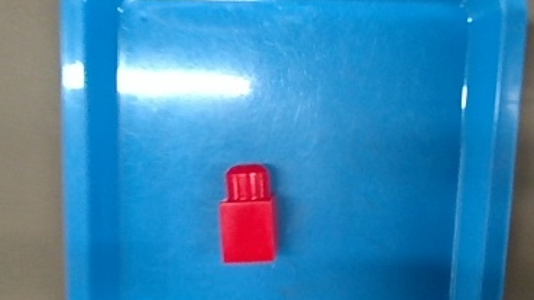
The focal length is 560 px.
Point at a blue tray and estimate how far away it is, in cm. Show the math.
Location: (97, 278)
Edge pixels: (64, 214), (508, 226)
Span in pixels = √((508 - 64)² + (226 - 214)²) = 444 px
Physical span ≈ 26.7 cm
Depth = focal length · physical span / span in pixels = 560 · 26.7 / 444 = 33.7 cm
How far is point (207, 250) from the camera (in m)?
0.367
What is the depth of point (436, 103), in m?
0.347
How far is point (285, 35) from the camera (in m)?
0.345
